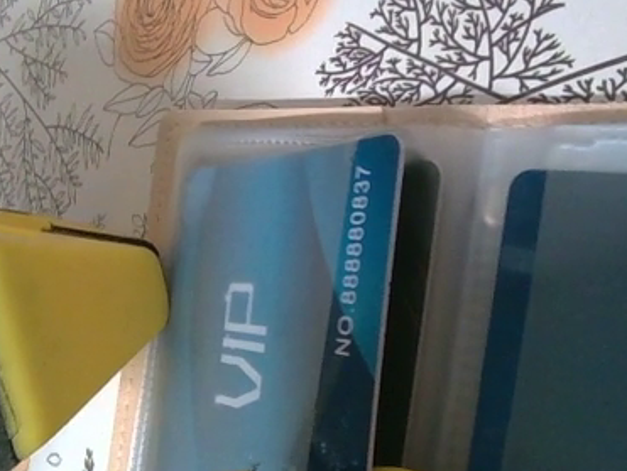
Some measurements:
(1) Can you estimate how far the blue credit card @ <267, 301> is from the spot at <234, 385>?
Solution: around 1.6 cm
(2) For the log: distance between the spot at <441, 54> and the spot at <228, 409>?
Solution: around 7.0 cm
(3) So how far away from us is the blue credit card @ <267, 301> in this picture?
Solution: around 10.9 cm
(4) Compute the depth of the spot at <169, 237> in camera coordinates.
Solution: around 13.7 cm
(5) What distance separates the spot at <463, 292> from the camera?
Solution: around 9.9 cm
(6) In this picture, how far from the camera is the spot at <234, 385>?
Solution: around 11.2 cm
